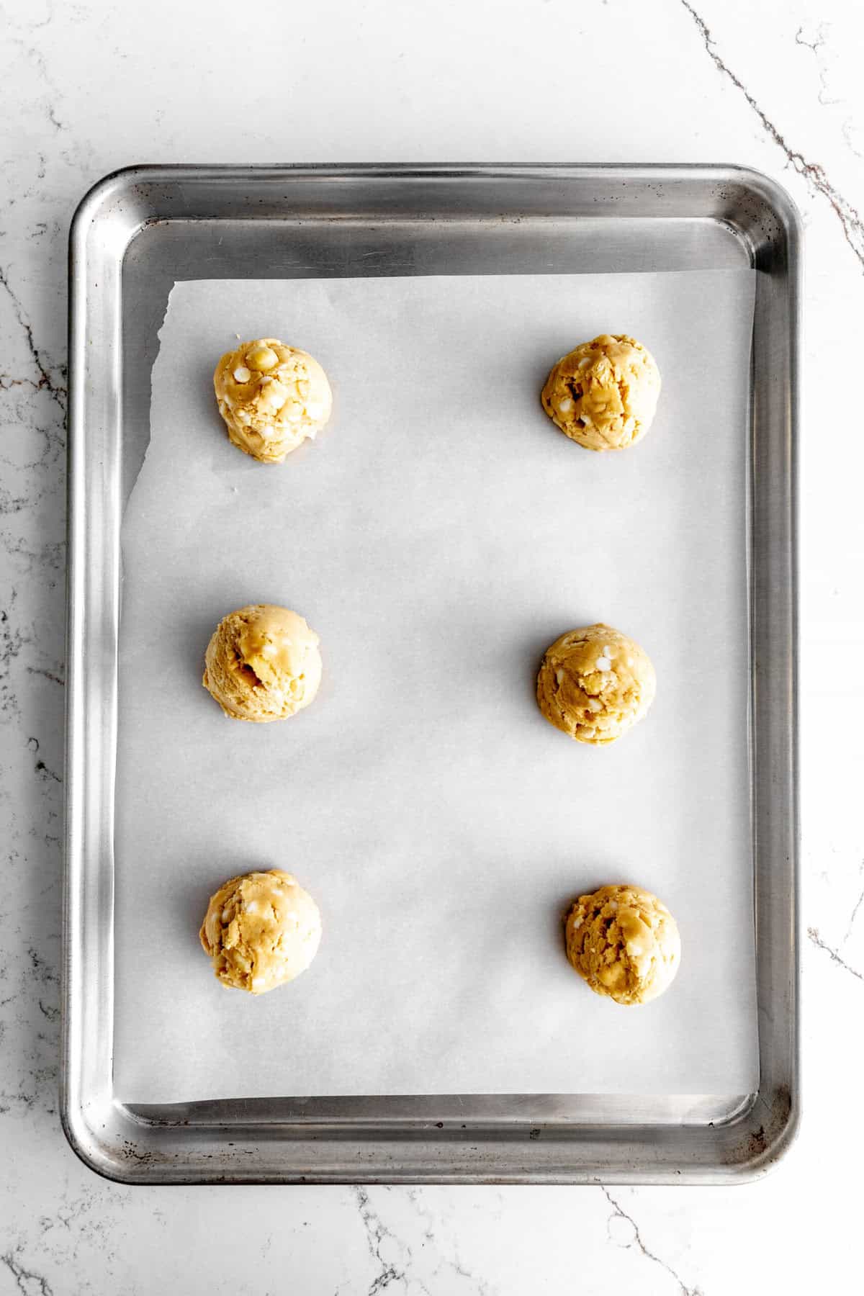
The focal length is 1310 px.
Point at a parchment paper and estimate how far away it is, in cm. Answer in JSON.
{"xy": [439, 693], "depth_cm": 59.2}
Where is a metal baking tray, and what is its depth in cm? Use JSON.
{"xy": [100, 484], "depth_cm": 58.9}
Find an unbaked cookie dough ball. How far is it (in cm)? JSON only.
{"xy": [261, 931], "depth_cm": 55.8}
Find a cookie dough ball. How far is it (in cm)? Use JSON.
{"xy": [271, 398], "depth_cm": 56.1}
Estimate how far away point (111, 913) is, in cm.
58.8
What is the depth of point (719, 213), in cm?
59.7
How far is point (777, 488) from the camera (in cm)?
58.9
